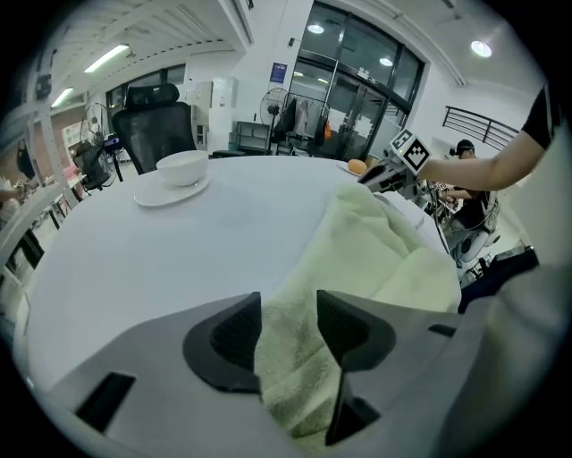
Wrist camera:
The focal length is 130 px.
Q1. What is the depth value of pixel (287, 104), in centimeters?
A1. approx. 222 cm

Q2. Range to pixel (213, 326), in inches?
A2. approx. 2 in

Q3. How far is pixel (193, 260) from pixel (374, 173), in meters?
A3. approx. 0.42 m

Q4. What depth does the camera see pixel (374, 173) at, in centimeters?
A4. approx. 30 cm

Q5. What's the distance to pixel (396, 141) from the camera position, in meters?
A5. approx. 0.23 m

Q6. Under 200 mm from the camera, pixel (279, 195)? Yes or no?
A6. no

